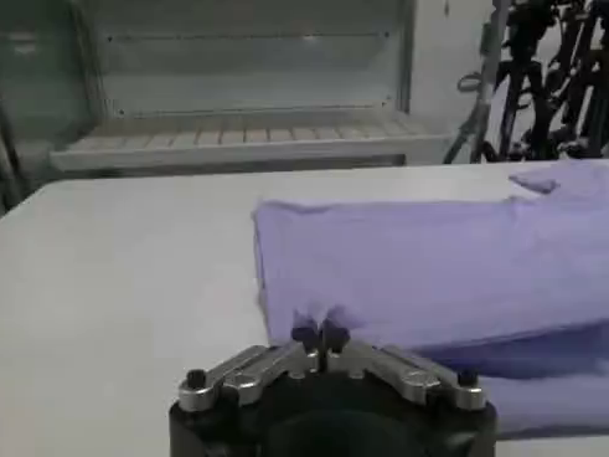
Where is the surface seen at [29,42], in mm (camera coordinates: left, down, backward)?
(581, -391, -845)

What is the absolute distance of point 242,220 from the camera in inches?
16.95

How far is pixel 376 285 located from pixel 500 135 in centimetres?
95.3

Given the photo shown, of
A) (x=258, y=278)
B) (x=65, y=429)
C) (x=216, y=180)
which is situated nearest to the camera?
(x=65, y=429)

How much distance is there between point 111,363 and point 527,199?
454mm

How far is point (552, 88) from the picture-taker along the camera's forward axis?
99.4 centimetres

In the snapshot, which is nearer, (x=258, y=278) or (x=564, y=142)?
(x=258, y=278)

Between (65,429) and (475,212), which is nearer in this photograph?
(65,429)

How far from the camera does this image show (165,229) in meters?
0.413

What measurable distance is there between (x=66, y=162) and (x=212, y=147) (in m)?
0.323

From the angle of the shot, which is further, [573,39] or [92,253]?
[573,39]

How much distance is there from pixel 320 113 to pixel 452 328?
1.034m

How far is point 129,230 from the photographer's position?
41.0cm

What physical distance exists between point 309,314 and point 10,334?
0.204m

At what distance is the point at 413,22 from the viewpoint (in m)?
1.195

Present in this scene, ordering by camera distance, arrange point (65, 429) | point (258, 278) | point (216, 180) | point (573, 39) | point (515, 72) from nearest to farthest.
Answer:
point (65, 429) → point (258, 278) → point (216, 180) → point (573, 39) → point (515, 72)

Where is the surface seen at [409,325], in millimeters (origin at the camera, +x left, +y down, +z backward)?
(-70, 65, -273)

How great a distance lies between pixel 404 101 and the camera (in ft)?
4.175

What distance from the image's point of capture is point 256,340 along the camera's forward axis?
10.53 inches

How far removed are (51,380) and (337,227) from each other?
271mm

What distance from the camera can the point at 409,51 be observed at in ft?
4.012

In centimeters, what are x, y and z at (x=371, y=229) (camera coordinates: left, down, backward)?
(-6.6, 0.1, -41.0)

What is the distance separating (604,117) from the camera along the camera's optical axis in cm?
115.0
